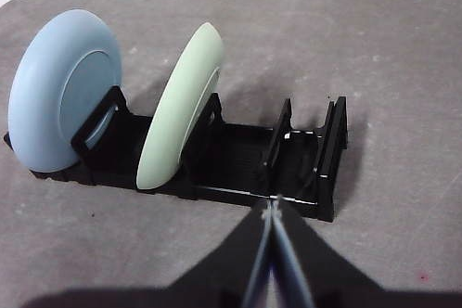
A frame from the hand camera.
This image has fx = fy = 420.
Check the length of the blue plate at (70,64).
About 181 millimeters

